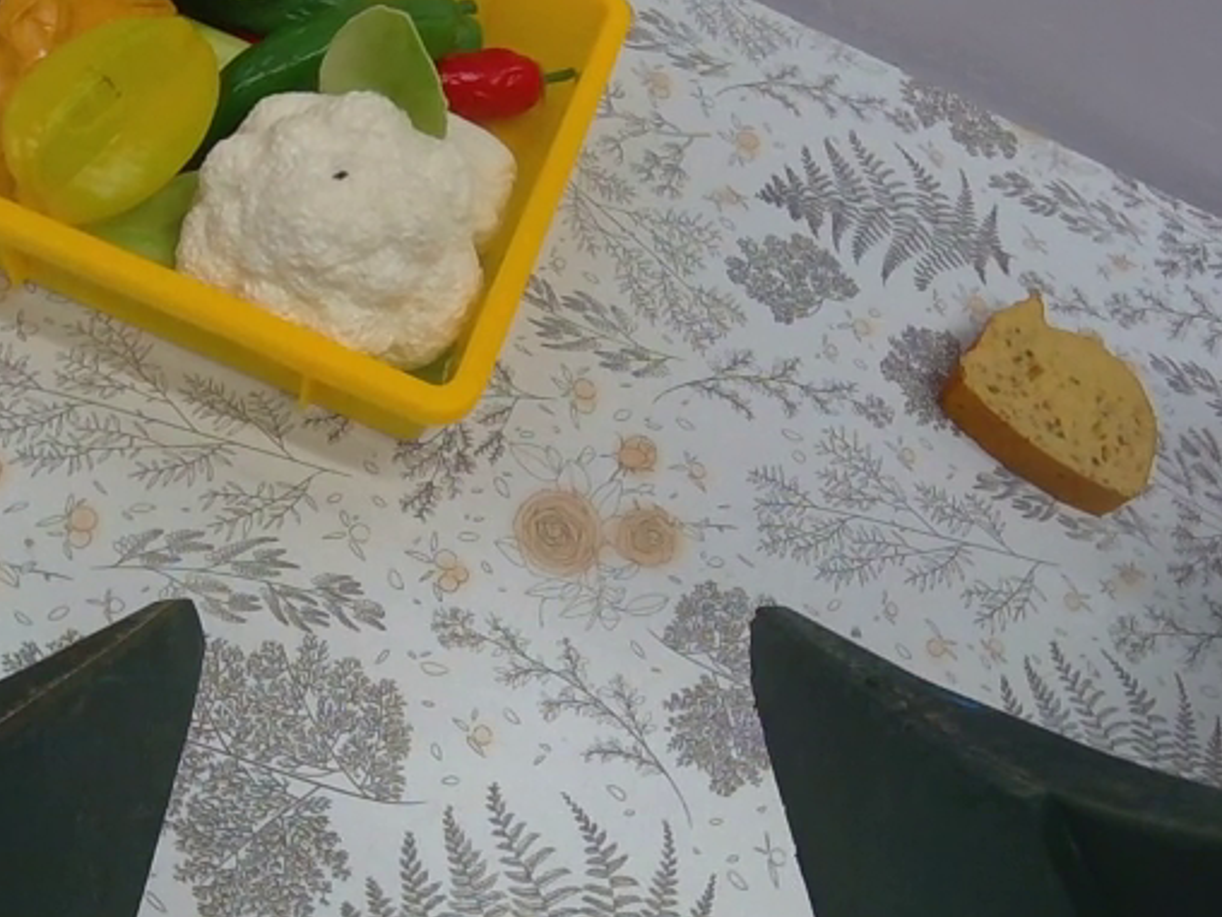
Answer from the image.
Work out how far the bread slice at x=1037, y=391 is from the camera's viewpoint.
47 cm
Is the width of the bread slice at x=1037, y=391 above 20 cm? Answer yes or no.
no
